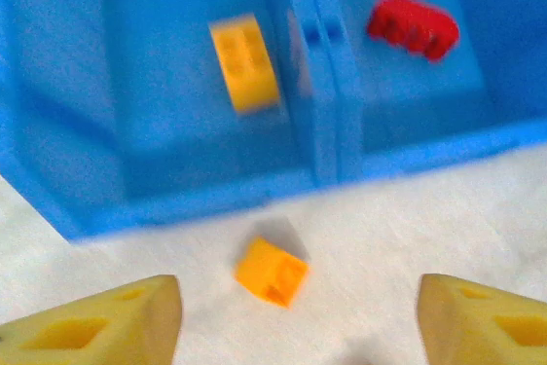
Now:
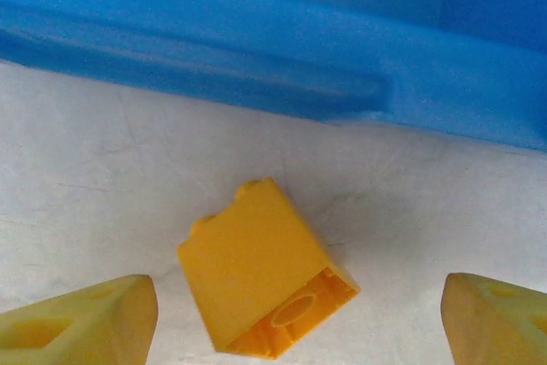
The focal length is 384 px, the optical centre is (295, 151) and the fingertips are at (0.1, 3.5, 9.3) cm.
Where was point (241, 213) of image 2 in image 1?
[254, 250]
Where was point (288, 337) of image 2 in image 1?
[287, 295]
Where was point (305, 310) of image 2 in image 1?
[288, 279]
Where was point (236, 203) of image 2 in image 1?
[252, 248]
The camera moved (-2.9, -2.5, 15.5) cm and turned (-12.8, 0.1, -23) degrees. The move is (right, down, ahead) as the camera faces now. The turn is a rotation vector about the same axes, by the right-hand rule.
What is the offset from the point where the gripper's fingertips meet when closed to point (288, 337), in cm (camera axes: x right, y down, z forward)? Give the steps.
Same point in image 1: (287, 295)
Lens distortion: small
Without the rotation = (287, 295) rotated by (12.8, -0.1, 23) degrees = (251, 192)
Disparity in y = 192 - 337 = -145 px
Pixels from centre = 192 - 151 = 41 px
Depth = (focal length * move down - pixels from centre * move ahead) / disparity = (384 * (-2.5) - 41 * 15.5) / (-145) = (-960 - 635.5) / (-145) = -1595.5 / (-145) = 11.0 cm
Right of the camera = (x - centre x) * depth / focal length = (288 - 295) * 11.0 / 384 = -0.2 cm
Down from the camera = (y - centre y) * depth / focal length = (337 - 151) * 11.0 / 384 = 5.3 cm
From the fingertips = (right, down, depth) - fingertips = (-0.2, 5.3, 11.0) - (0.1, 3.5, 9.3) = (-0.3, 1.8, 1.7) cm
Would the fingertips close on that exact spot? no
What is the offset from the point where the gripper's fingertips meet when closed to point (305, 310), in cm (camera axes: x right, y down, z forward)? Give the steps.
Same point in image 1: (288, 279)
Lens distortion: small
Without the rotation = (288, 279) rotated by (12.8, -0.1, 23) degrees = (257, 179)
Disparity in y = 179 - 310 = -131 px
Pixels from centre = 179 - 151 = 28 px
Depth = (focal length * move down - pixels from centre * move ahead) / disparity = (384 * (-2.5) - 28 * 15.5) / (-131) = (-960 - 434) / (-131) = -1394 / (-131) = 10.6 cm
Right of the camera = (x - centre x) * depth / focal length = (305 - 295) * 10.6 / 384 = 0.3 cm
Down from the camera = (y - centre y) * depth / focal length = (310 - 151) * 10.6 / 384 = 4.4 cm
From the fingertips = (right, down, depth) - fingertips = (0.3, 4.4, 10.6) - (0.1, 3.5, 9.3) = (0.2, 0.9, 1.3) cm
Would the fingertips close on that exact spot? maybe
